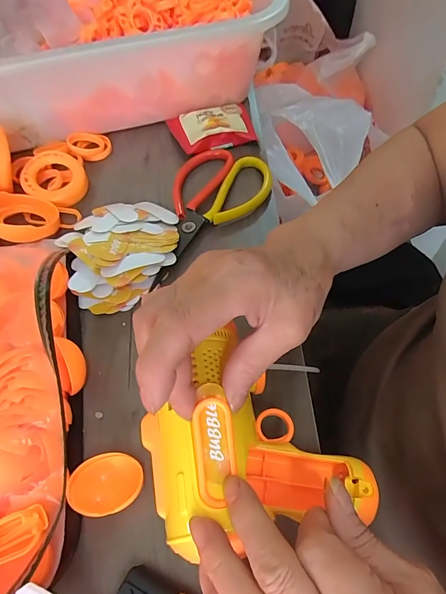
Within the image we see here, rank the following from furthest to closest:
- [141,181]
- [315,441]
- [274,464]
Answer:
1. [141,181]
2. [315,441]
3. [274,464]

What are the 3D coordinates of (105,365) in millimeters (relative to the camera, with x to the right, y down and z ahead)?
(-89, 56, 276)

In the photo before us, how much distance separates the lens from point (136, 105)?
1.326 feet

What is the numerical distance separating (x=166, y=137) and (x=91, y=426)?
31.1cm

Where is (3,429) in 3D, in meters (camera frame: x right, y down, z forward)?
(-0.131, 0.082, 0.214)

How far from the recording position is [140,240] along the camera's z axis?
0.318m

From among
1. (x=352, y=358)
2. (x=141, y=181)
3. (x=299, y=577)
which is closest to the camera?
(x=299, y=577)

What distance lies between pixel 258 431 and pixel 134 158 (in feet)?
1.057

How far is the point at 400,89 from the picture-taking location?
0.624 m

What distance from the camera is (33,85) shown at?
14.13 inches

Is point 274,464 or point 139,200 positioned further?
point 139,200

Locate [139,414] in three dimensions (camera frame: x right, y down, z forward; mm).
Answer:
(-60, 87, 251)

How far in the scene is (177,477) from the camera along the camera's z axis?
17.2 centimetres

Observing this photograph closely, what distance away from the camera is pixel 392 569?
0.128m

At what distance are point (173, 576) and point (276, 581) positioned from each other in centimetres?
10.3

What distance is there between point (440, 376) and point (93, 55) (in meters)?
0.365

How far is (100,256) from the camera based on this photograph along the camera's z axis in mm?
298

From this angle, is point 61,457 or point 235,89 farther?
point 235,89

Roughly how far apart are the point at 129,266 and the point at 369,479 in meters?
0.230

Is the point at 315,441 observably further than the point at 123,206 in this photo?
No

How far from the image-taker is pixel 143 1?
43.4cm

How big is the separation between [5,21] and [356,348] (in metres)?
0.516

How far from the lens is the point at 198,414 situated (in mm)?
177
